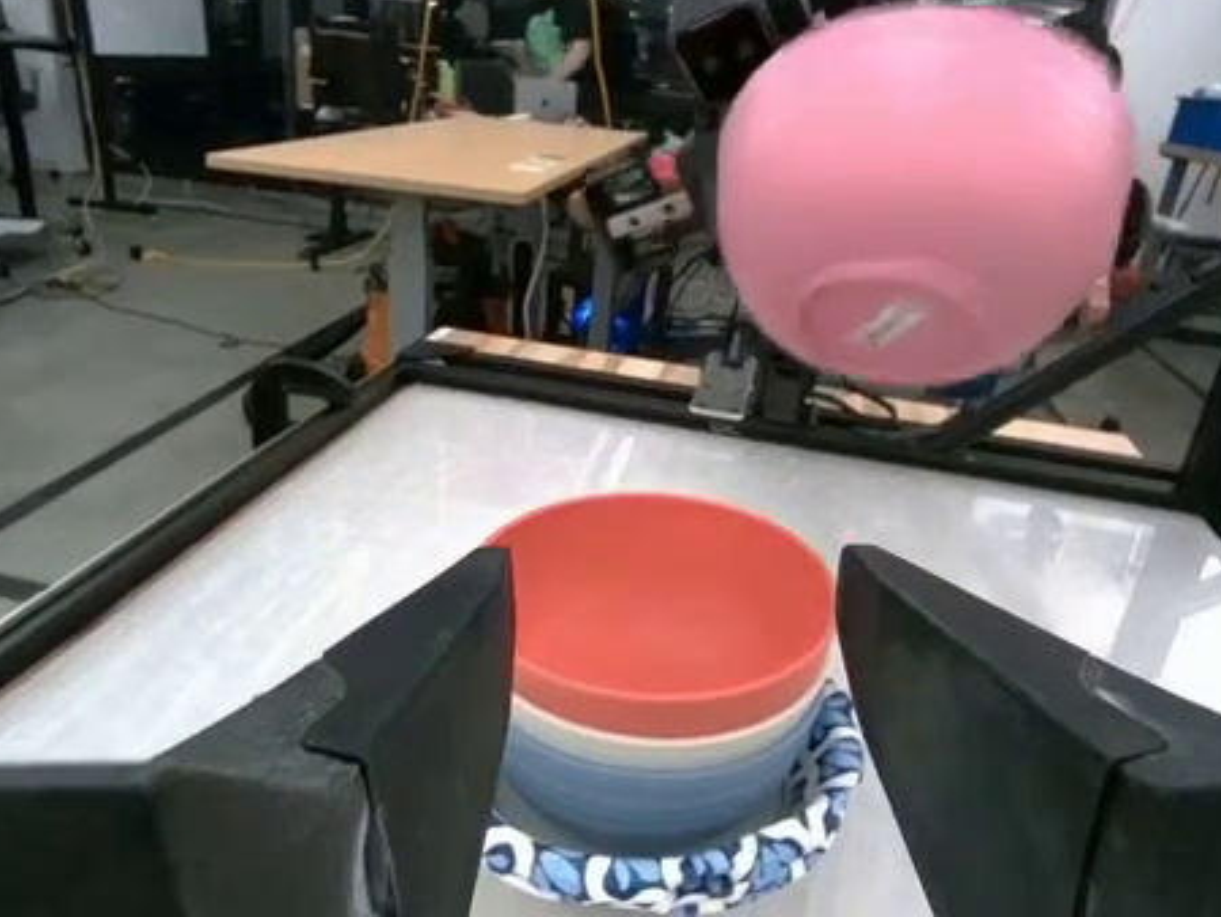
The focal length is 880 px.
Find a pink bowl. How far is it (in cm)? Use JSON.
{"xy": [926, 142], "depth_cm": 27.3}
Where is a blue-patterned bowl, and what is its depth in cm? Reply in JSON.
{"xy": [733, 877], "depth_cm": 30.3}
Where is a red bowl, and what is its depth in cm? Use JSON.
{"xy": [674, 592], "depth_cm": 41.1}
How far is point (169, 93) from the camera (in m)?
4.652
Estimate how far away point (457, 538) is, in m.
0.618
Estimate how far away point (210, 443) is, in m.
2.670
